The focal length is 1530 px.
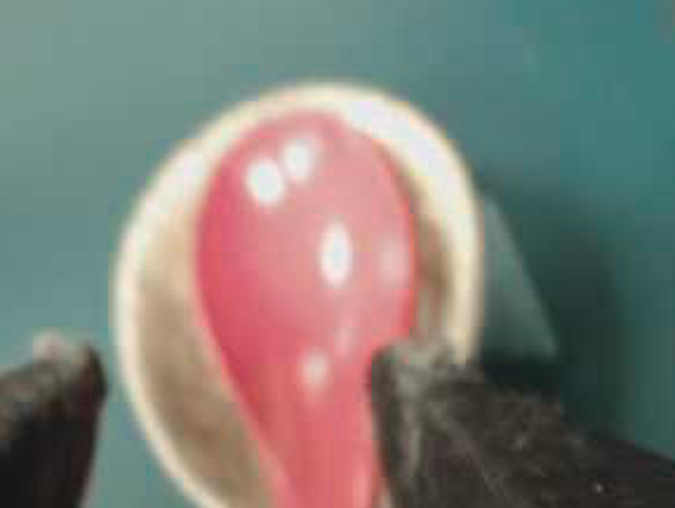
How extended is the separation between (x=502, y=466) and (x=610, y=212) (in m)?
0.16

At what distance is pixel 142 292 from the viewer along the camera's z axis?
253 mm

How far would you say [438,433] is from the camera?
122 mm

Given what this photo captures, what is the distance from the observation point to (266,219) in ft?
0.81

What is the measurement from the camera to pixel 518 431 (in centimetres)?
12.0

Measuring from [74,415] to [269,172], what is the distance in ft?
0.37

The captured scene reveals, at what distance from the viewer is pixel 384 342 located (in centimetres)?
22.7

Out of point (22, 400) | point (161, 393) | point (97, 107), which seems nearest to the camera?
point (22, 400)

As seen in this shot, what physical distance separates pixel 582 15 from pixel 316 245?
0.274 ft

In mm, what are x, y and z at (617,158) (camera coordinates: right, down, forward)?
(49, -17, 270)

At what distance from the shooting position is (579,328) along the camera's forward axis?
25.3 centimetres

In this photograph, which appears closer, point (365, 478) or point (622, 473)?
point (622, 473)

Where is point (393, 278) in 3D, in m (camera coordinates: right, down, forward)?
(0.009, 0.004, 0.233)

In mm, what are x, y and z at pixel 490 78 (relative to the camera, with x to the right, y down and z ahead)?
(29, -33, 292)

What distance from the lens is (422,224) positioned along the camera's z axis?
0.24m

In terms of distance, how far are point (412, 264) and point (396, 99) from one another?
70 mm

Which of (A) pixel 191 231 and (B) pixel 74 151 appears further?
(B) pixel 74 151

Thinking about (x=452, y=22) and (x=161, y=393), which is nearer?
(x=161, y=393)

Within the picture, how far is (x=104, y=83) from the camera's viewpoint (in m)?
0.33

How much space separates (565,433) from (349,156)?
0.13 metres

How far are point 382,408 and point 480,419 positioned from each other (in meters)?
0.02

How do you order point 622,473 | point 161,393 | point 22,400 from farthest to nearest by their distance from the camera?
point 161,393
point 22,400
point 622,473

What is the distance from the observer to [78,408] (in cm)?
14.5
